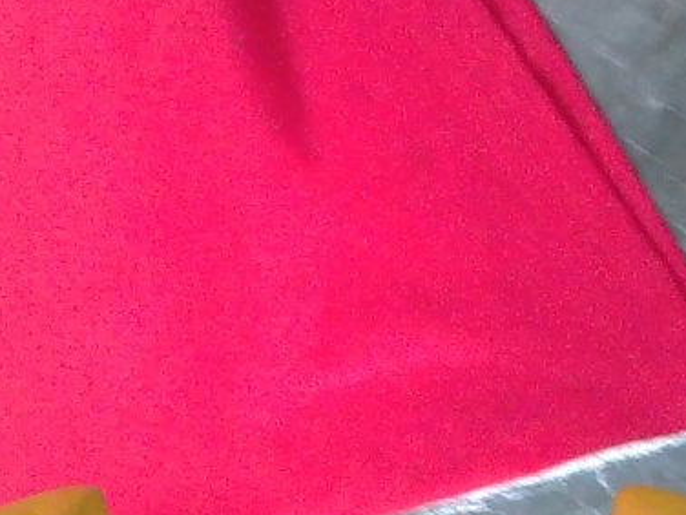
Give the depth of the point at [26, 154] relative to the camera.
Depth: 27.5 cm.
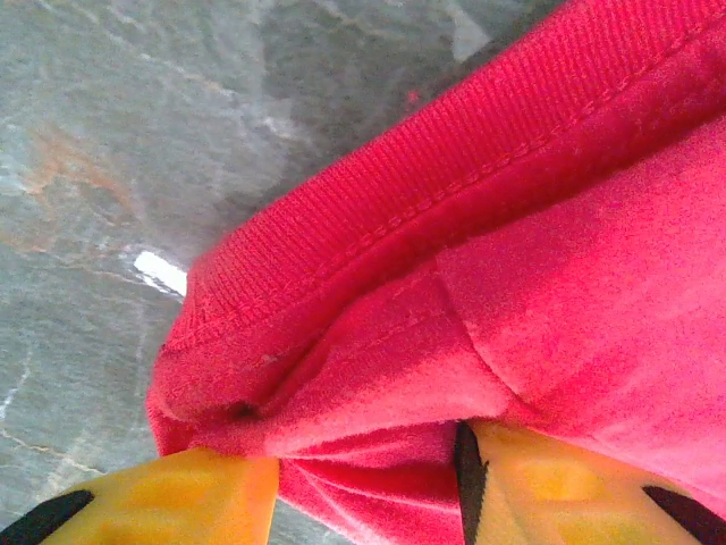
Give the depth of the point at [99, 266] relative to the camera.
Depth: 8.0 cm.
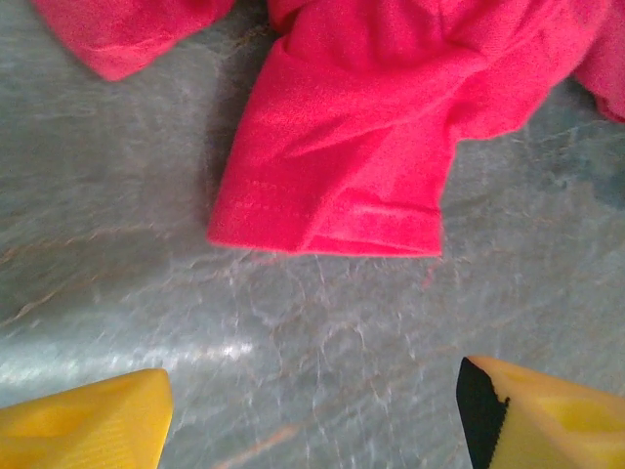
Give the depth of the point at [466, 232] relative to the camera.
Depth: 20.3 cm.
